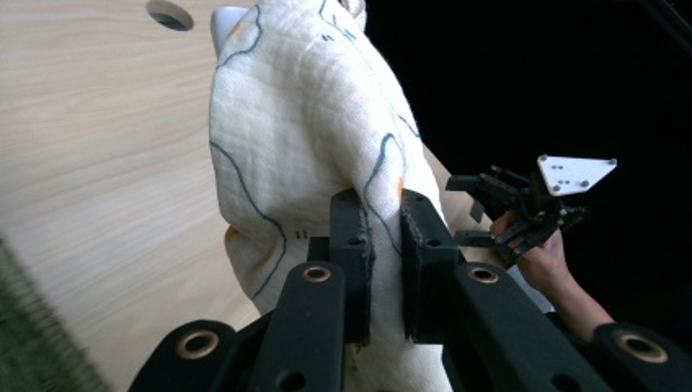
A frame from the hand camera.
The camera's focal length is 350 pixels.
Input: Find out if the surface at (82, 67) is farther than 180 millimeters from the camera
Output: Yes
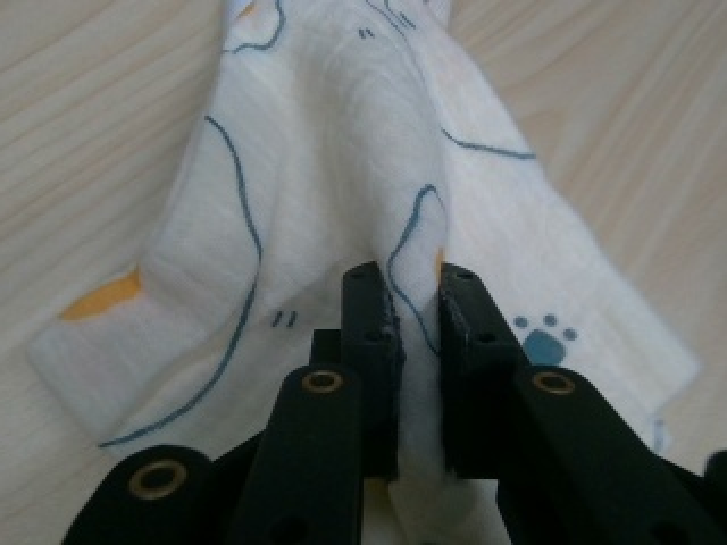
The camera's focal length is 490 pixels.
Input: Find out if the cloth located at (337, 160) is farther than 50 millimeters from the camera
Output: Yes
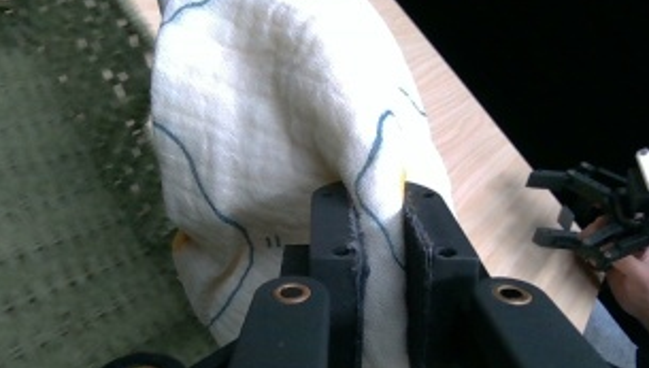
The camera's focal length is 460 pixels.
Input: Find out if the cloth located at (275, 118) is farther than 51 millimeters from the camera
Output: Yes
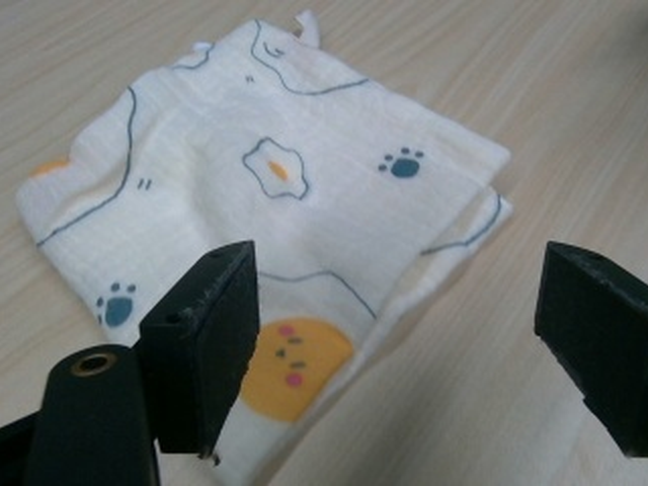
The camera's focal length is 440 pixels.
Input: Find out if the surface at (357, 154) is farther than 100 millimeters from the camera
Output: Yes
